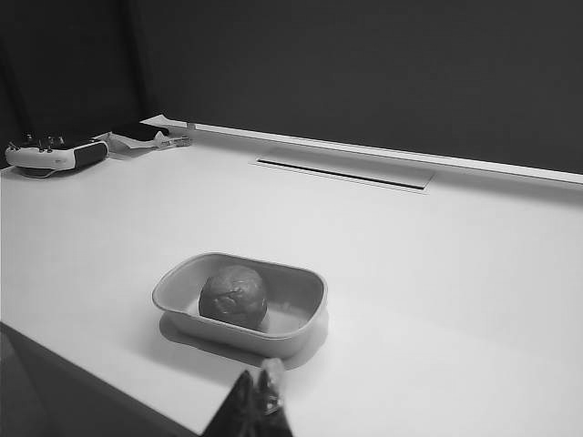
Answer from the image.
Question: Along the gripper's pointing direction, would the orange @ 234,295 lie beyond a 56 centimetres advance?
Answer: no

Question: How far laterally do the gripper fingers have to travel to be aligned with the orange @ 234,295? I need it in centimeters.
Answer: left: 5.9 centimetres

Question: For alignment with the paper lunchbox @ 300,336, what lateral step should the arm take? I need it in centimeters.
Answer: right: 0.9 centimetres

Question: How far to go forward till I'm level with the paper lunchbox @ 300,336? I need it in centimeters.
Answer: about 21.7 centimetres

